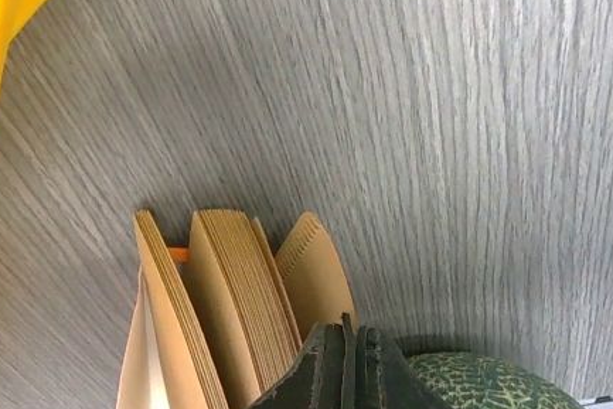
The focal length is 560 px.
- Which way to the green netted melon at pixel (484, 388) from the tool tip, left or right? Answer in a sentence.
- With respect to the fingers, the green netted melon at pixel (484, 388) is located on the right.
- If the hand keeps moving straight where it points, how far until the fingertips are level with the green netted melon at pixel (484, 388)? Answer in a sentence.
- In the pointing direction, the distance still to close between the jaws and the green netted melon at pixel (484, 388) is 0.6 cm.
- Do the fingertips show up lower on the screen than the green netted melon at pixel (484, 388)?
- No.
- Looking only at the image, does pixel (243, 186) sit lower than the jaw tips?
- No.
